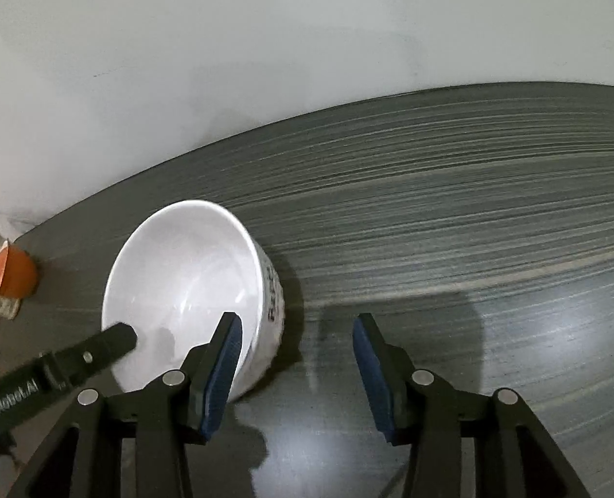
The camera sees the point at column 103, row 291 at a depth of 0.26 m.
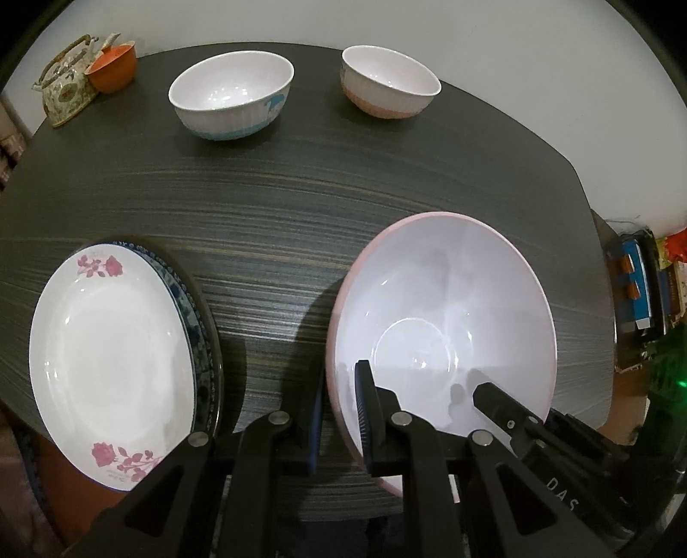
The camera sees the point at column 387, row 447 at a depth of 0.07 m.
